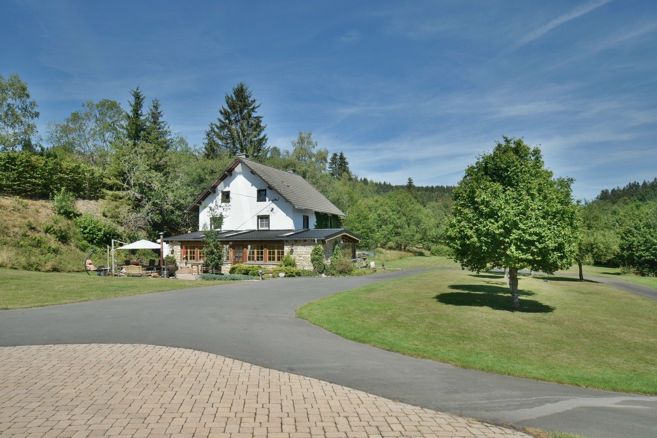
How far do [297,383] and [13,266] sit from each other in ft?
81.2

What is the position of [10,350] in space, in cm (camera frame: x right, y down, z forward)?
(-649, 268, 804)

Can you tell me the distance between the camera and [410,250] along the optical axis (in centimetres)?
6825

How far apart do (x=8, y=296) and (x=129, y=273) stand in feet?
40.5

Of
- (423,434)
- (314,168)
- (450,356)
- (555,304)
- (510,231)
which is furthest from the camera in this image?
(314,168)

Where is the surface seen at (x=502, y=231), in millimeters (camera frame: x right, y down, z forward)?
(6250, 432, 14117)

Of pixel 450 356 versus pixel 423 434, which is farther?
pixel 450 356

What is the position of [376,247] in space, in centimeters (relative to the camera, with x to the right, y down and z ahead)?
(725, 429, 5981)

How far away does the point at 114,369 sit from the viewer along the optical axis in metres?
6.84

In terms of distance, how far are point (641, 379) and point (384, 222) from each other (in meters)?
54.0

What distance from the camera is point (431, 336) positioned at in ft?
34.4

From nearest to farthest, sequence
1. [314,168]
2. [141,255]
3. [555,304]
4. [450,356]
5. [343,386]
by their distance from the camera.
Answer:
[343,386] → [450,356] → [555,304] → [141,255] → [314,168]

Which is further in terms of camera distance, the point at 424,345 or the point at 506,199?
the point at 506,199

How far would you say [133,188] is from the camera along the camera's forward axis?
1547 inches

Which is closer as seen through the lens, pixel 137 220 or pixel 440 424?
pixel 440 424

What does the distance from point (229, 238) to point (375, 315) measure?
22757 mm

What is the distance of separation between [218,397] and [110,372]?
234cm

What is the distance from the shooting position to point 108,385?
6.11 meters

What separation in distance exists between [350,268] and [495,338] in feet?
71.7

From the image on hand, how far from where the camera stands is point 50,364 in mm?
7117

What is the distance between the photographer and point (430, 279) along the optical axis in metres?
27.0

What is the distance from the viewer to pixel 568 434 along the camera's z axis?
4.96 m

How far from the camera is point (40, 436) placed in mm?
4480
